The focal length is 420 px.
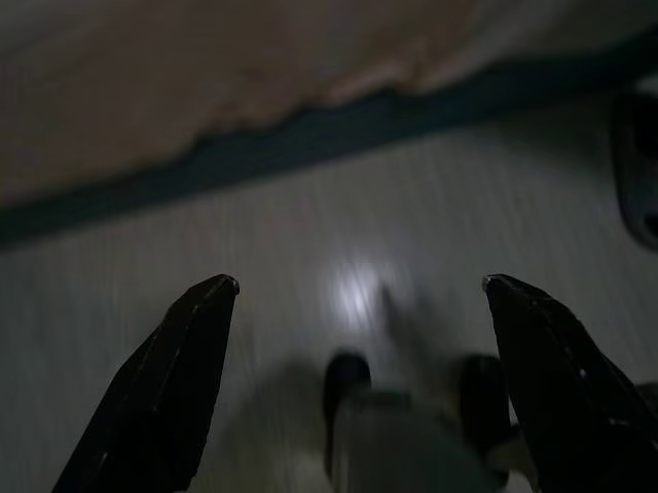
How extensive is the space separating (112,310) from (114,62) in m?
0.382

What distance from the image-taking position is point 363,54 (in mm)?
416

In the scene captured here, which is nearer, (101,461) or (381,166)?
(101,461)

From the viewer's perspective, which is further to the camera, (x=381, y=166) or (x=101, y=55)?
(x=381, y=166)

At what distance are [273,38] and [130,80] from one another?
126 mm

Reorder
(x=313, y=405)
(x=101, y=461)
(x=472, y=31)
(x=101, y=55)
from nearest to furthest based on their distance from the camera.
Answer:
1. (x=101, y=461)
2. (x=101, y=55)
3. (x=472, y=31)
4. (x=313, y=405)

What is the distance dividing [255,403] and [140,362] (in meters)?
0.561

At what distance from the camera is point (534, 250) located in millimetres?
665

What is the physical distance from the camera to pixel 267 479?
578 mm

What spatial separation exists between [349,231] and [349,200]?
0.160 feet

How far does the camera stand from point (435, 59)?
1.499 feet

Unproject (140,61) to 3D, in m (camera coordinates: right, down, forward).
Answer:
(-0.154, -0.147, 0.333)

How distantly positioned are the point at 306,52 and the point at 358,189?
0.959 ft

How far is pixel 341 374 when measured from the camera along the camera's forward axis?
58.6 cm

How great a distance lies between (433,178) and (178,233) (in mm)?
403

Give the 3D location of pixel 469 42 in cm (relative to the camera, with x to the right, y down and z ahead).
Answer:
(14.6, -21.6, 44.6)

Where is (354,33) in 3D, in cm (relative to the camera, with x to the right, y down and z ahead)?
(2.0, -19.2, 37.9)

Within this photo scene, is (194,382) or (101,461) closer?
(101,461)

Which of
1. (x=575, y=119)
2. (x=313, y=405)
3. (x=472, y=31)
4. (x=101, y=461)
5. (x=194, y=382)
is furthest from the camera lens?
(x=575, y=119)

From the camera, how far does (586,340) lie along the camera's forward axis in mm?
77

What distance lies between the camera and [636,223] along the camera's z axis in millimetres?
675

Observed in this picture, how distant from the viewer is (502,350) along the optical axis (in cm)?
10.3

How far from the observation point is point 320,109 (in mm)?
503
